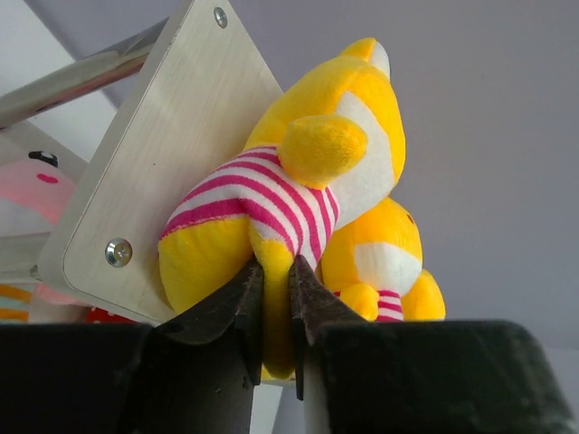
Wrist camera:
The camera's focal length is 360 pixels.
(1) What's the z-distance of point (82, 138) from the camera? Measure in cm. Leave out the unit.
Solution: 48.3
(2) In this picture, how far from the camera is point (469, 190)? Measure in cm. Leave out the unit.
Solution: 49.9
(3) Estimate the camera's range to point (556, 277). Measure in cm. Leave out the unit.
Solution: 58.9
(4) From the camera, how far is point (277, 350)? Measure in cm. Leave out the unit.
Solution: 11.5
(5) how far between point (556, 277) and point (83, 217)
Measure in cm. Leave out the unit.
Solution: 70.2
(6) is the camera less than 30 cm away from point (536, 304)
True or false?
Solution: False
